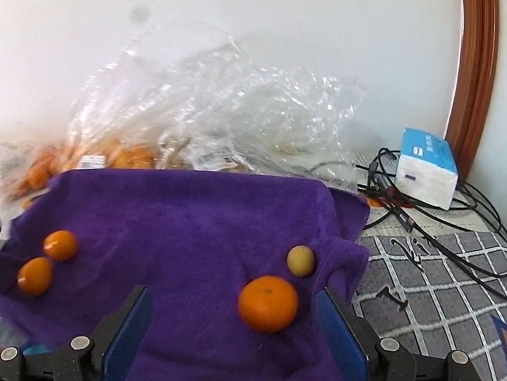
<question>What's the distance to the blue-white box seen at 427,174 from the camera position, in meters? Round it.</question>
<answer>0.27</answer>
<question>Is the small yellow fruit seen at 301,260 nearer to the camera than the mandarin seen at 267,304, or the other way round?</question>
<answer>mandarin</answer>
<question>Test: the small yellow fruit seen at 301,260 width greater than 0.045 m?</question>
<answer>Nope.</answer>
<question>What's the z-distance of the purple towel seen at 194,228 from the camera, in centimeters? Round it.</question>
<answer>26</answer>
